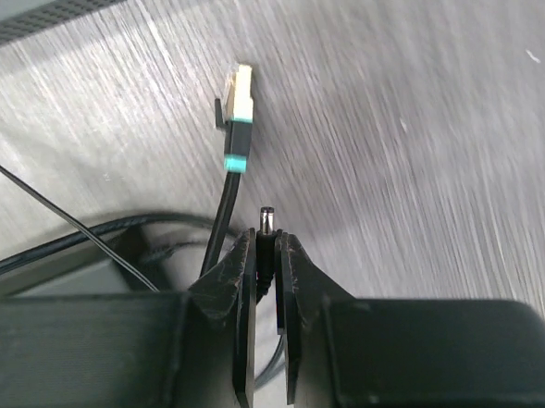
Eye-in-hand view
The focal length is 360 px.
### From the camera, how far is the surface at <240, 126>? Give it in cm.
around 14.8 cm

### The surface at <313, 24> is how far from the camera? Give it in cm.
around 15.2 cm

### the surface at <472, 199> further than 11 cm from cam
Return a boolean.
true

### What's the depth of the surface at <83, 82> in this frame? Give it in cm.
around 15.6 cm

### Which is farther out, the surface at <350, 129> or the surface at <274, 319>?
the surface at <274, 319>

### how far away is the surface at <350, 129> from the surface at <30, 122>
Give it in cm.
around 14.5 cm

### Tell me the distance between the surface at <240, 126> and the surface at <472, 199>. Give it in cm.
around 12.5 cm

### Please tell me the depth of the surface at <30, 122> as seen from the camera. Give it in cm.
around 16.1 cm

